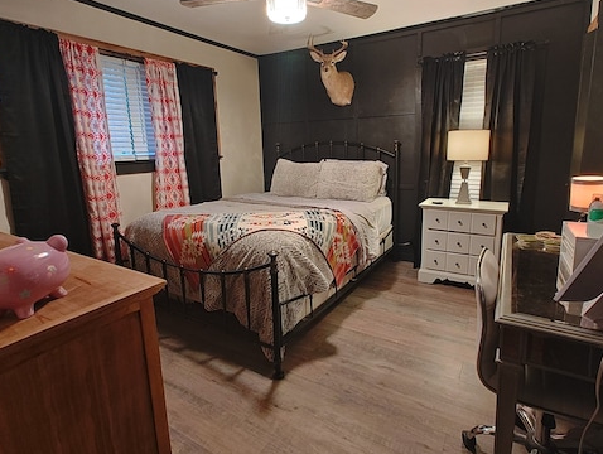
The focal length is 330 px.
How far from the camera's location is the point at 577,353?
90cm

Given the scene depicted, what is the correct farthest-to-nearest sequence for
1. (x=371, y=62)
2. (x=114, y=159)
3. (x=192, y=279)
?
(x=371, y=62)
(x=114, y=159)
(x=192, y=279)

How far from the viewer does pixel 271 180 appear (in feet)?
14.2

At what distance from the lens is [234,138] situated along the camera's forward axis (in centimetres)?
413

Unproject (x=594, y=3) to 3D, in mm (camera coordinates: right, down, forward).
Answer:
(2307, -1762, 2413)

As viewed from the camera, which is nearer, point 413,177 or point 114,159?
point 114,159

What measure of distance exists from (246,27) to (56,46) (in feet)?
5.35

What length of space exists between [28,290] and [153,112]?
9.12ft

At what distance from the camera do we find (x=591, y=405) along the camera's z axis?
1.06 meters

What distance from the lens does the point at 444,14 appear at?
2.96 meters

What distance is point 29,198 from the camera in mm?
2508

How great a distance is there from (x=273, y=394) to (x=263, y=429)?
0.73 feet

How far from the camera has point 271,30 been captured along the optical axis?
3.33 meters

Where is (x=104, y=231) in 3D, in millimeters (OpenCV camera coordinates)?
(-1666, 23, 2898)

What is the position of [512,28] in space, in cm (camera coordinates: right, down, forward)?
(192, -181, 283)

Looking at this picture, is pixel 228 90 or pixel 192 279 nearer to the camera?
pixel 192 279

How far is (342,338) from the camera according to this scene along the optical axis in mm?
2333

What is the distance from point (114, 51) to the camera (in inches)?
114

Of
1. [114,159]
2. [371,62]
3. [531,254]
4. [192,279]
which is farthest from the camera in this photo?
[371,62]

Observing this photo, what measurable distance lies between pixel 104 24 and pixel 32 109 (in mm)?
975

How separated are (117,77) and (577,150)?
12.4 ft

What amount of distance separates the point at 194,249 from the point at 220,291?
33 cm

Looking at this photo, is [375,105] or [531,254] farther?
[375,105]
